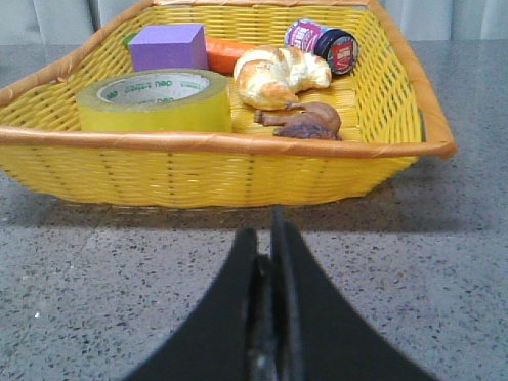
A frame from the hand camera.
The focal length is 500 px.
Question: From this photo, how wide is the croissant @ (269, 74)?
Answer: 97mm.

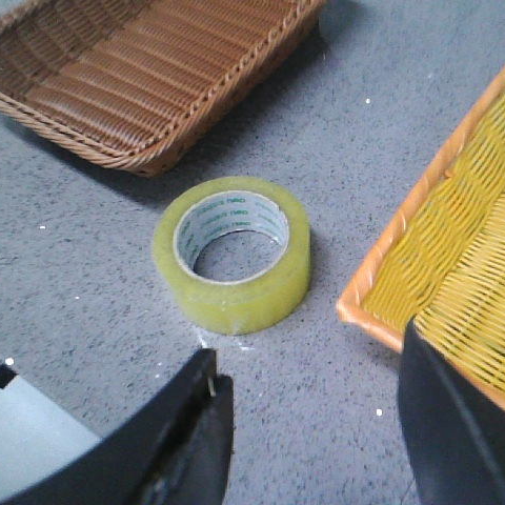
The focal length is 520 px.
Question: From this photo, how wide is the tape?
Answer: 106mm.

